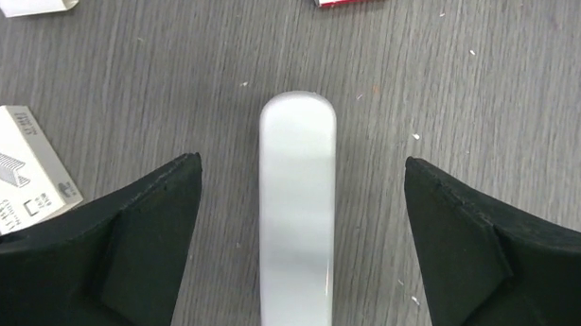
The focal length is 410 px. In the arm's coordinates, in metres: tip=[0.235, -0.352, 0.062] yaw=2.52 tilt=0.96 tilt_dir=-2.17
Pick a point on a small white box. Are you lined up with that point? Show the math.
Small white box: pixel (1, 148)
Going straight down, the gripper lands at: (302, 164)
Error right in the picture: about -0.136 m
Error up in the picture: about 0.006 m
Picture right, in the arm's axes = (cos(yaw), sin(yaw)) = (cos(2.52), sin(2.52)) = (-0.813, 0.582)
Picture up, in the arm's axes = (-sin(yaw), cos(yaw)) = (-0.582, -0.813)
Move = error right * picture right + error up * picture up = -0.136 * (-0.813, 0.582) + 0.006 * (-0.582, -0.813) = (0.107, -0.084) m
New position = tip + move = (0.235, -0.352) + (0.107, -0.084) = (0.342, -0.436) m
Length of the move = sqrt(0.107^2 + (-0.084)^2) = 0.136 m
Lined up (within 0.02 m)? 0.136 >= 0.02, so no
